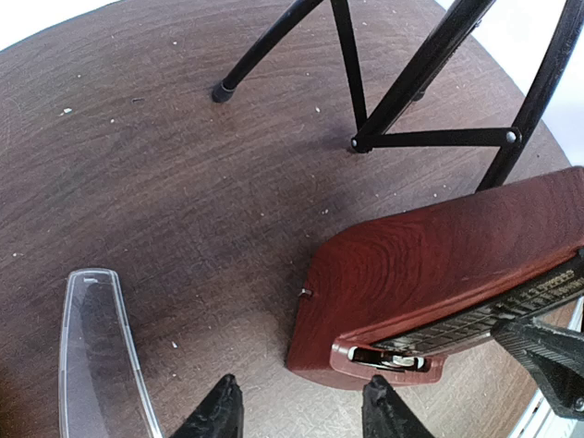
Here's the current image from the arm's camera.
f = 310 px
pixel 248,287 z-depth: 22.3 centimetres.
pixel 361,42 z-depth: 37.8 centimetres.
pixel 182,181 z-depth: 24.1 centimetres.
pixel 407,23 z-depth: 44.7 centimetres.
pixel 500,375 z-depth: 24.8 centimetres.
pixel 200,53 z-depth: 29.8 centimetres.
